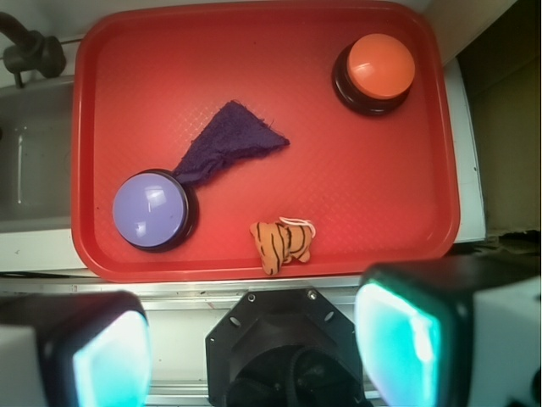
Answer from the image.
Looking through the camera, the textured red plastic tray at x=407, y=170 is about 0.304 m away.
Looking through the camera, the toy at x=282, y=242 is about 0.260 m away.
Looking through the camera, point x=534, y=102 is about 0.237 m away.
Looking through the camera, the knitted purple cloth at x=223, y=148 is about 0.273 m away.
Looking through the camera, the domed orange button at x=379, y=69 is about 0.277 m away.
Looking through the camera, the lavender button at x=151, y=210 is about 0.262 m away.
